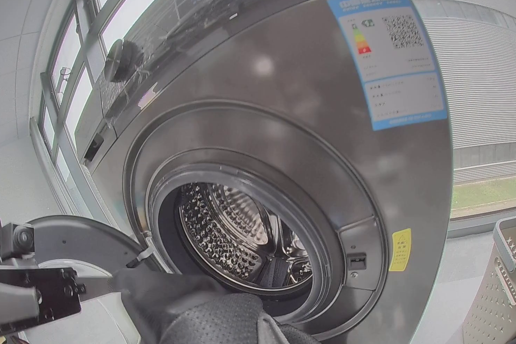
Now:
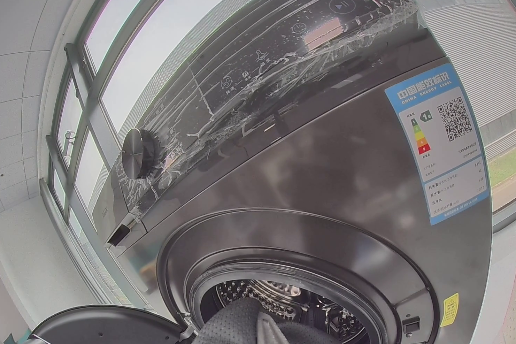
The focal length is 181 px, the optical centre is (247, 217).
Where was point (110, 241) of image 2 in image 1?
[85, 157]
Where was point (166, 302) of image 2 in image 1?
[130, 218]
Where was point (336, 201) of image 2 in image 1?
[275, 93]
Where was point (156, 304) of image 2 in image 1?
[121, 221]
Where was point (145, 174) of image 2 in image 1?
[120, 77]
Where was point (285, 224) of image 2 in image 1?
[231, 118]
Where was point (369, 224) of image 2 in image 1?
[307, 120]
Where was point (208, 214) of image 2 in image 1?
[167, 111]
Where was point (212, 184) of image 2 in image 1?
[173, 81]
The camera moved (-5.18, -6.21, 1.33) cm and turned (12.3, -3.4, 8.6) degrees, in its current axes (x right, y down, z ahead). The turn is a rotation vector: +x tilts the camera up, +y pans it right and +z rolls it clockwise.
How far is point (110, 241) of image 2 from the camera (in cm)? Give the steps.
In image 1: (85, 157)
Lens distortion: too large to triangulate
Depth: about 32.2 cm
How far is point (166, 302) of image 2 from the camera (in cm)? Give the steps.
In image 1: (130, 218)
Lens distortion: too large to triangulate
Depth: about 33.8 cm
